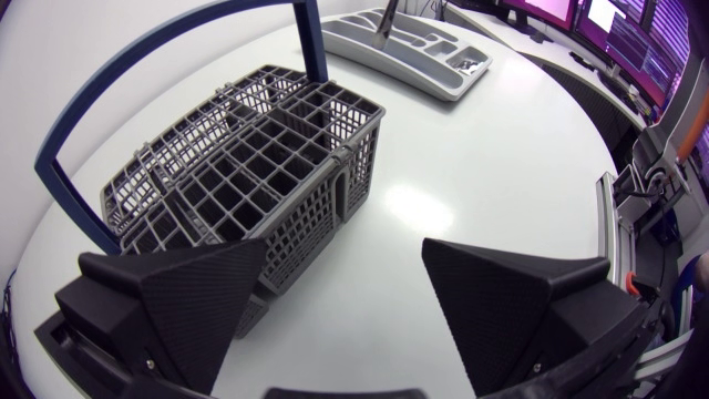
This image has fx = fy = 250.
> What's the z-distance of the point at <281, 161> from the camera? Tell me briefly.
Close to 6.7 in.
> How far back from the lens is the basket at pixel <249, 155>? Answer in a sentence.
I'd say 6.7 in.
> I need to know: is the point at <455, 255> nearer the camera than the point at <417, 202> is? Yes or no?
yes
> Is the point at <233, 64> less than 12 in out from the lens? Yes or no?
no
> For this image, determine the depth of the point at <495, 333>. Tell me briefly.
2.2 in.
